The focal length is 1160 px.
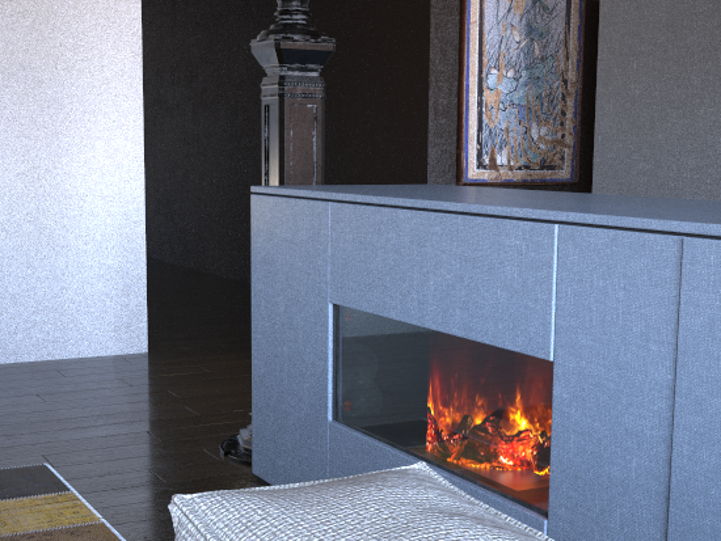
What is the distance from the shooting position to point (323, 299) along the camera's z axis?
288 cm

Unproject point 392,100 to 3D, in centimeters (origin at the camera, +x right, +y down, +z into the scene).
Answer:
(17, -91, 630)

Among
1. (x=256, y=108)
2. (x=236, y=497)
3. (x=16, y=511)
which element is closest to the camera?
(x=236, y=497)

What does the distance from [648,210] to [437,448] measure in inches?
27.8

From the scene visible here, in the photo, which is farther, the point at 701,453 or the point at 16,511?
the point at 16,511

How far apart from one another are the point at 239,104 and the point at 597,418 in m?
6.43

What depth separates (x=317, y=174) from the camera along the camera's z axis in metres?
3.54

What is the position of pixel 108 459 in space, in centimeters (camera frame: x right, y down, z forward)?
(-77, 58, 352)

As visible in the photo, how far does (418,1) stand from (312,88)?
268 cm

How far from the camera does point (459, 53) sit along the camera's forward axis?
19.7 ft

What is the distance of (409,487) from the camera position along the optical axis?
0.99 meters

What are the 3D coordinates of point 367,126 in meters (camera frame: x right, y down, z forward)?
(0.04, -0.80, 6.54)

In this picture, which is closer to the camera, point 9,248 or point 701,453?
point 701,453

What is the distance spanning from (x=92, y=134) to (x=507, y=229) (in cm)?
335

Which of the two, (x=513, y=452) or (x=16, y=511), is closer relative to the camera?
(x=513, y=452)

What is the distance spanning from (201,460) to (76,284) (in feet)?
6.28

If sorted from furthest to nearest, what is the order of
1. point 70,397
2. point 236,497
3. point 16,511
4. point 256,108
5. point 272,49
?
1. point 256,108
2. point 70,397
3. point 272,49
4. point 16,511
5. point 236,497

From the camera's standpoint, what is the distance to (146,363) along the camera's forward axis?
5.10m

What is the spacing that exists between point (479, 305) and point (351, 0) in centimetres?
465

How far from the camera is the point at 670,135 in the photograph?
16.5ft

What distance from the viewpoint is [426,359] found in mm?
2501

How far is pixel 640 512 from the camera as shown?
6.23 feet

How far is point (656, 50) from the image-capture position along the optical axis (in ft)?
16.7
